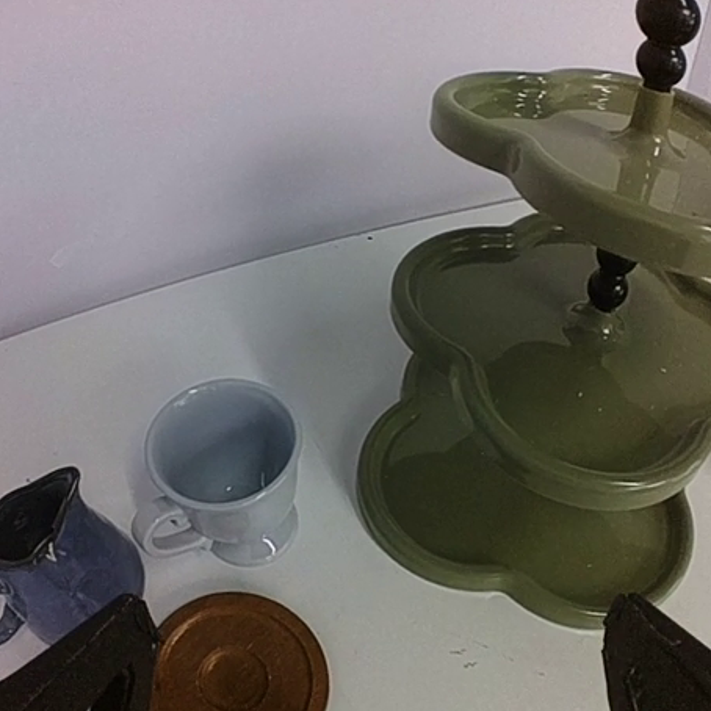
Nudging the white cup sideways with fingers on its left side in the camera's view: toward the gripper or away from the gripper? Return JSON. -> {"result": "toward the gripper"}
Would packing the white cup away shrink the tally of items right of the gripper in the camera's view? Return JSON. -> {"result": "no"}
